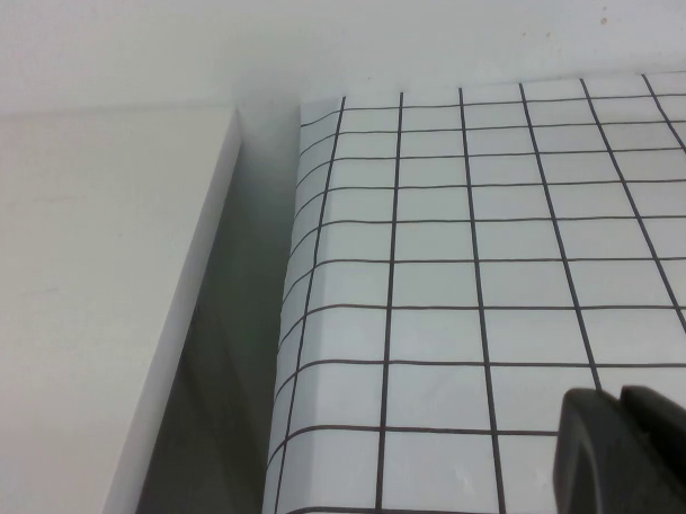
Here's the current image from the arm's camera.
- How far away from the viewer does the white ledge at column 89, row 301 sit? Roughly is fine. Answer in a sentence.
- The camera's distance to the white ledge at column 89, row 301 comes out to 377 millimeters.
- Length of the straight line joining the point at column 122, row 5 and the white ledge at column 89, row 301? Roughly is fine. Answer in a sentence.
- A straight line from the point at column 122, row 5 to the white ledge at column 89, row 301 would be 252 millimeters long.
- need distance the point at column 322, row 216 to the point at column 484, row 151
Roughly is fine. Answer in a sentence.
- The distance separating the point at column 322, row 216 and the point at column 484, row 151 is roughly 122 millimeters.
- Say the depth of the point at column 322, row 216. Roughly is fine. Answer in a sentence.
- The range from the camera to the point at column 322, row 216 is 411 millimeters.
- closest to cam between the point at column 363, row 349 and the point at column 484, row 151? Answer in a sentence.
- When the point at column 363, row 349 and the point at column 484, row 151 are compared by distance to the camera, the closer is the point at column 363, row 349.
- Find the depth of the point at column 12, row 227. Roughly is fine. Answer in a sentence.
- Along the camera's viewing axis, the point at column 12, row 227 is 446 millimeters out.
